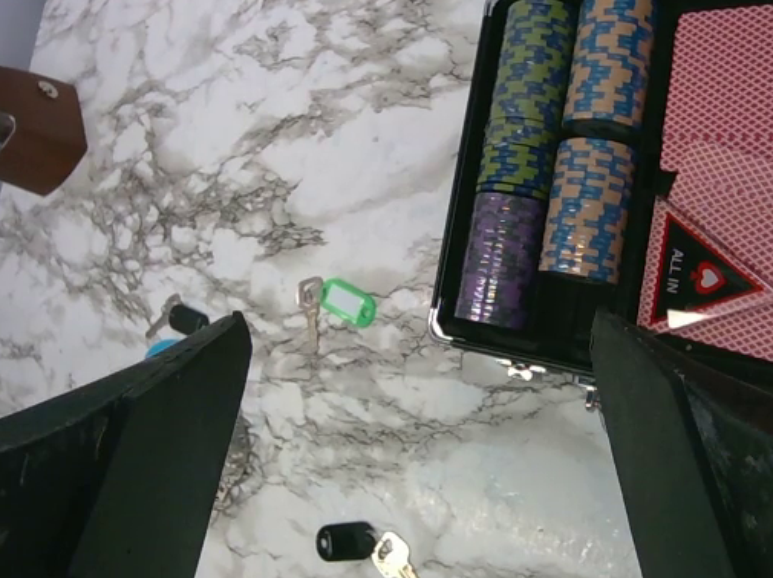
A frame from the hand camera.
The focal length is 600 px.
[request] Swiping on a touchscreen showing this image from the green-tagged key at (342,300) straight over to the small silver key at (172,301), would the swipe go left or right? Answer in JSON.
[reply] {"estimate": "left"}
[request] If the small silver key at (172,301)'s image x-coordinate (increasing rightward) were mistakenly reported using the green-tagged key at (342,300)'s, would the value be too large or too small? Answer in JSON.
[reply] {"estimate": "too large"}
